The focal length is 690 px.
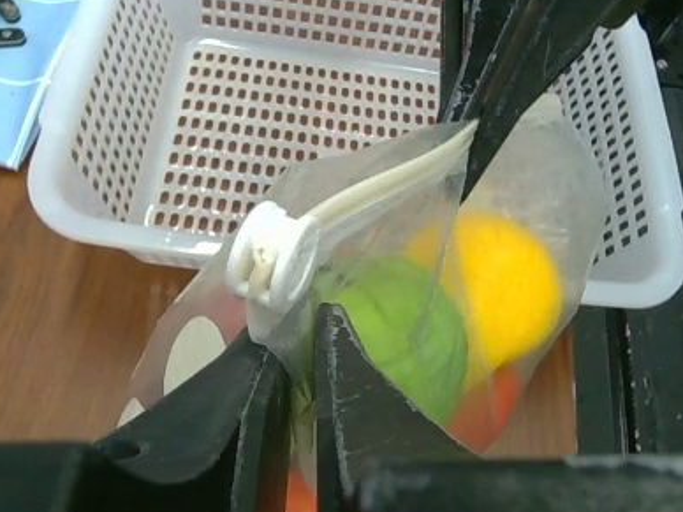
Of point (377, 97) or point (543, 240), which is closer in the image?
point (543, 240)

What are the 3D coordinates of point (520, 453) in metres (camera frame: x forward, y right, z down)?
(0.416, 0.106, 0.117)

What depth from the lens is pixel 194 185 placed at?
0.459 m

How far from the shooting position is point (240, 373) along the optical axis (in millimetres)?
105

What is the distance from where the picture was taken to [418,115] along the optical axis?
1.678 feet

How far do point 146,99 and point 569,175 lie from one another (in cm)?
28.3

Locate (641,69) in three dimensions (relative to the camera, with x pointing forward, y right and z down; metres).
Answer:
(0.426, 0.191, -0.119)

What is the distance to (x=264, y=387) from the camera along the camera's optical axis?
0.101 m

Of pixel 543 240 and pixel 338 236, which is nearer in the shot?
pixel 338 236

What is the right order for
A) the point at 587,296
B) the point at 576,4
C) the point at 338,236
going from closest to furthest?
the point at 338,236 < the point at 576,4 < the point at 587,296

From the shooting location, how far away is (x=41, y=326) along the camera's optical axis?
16.10 inches

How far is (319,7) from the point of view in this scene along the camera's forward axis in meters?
0.488

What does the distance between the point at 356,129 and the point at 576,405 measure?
0.787 ft

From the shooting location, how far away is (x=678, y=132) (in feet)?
1.783

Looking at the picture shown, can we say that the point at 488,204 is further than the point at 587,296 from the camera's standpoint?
No

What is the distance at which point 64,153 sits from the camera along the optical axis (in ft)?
1.138

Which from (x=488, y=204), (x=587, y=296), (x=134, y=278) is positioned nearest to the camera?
(x=488, y=204)

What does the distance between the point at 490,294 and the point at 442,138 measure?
0.101 m

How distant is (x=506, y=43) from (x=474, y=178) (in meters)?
0.039

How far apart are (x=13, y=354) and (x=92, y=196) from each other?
0.349 feet

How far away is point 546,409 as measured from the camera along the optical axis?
42.9 centimetres

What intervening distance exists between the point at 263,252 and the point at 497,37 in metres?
0.099

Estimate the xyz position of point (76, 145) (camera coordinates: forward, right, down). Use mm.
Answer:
(359, -140, -59)
